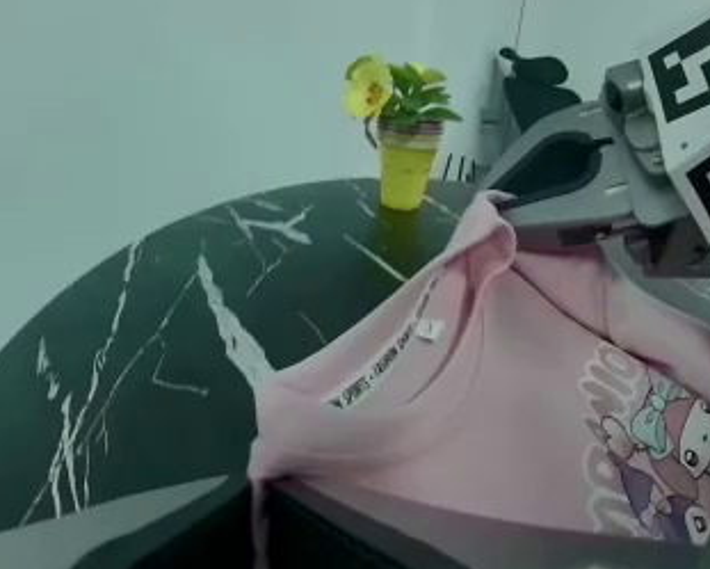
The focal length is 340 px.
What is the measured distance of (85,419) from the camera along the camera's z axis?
5.34 inches

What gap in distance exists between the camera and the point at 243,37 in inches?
22.05

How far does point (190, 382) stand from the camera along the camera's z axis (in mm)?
172

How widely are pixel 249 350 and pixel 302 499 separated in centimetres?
12.7

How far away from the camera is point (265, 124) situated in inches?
27.00

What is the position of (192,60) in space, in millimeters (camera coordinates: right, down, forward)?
(-256, -400, 500)

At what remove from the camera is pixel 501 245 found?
22.4 centimetres

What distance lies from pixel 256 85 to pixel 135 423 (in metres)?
0.685

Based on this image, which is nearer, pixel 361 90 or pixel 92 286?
pixel 92 286

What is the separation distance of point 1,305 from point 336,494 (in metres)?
0.614

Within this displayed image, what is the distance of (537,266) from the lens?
24.0 centimetres

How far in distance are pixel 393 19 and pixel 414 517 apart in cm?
116.0

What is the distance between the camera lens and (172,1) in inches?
16.72

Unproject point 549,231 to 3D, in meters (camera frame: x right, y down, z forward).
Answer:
(0.120, -0.032, 0.211)

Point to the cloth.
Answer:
[498,398]

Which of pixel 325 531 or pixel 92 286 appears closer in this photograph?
pixel 325 531

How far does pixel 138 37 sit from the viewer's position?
1.335ft

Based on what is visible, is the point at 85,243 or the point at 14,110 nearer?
the point at 14,110
